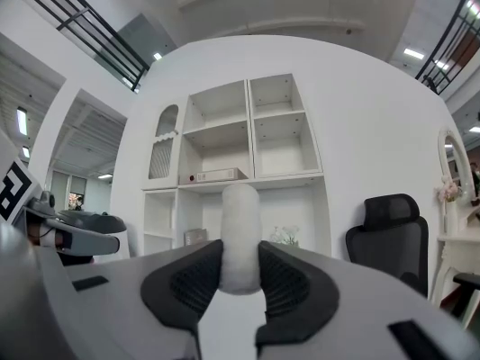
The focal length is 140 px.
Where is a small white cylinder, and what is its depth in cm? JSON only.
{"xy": [240, 236], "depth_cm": 10.1}
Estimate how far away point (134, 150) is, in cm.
129.3
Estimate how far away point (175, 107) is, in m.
0.86
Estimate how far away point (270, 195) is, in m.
0.81
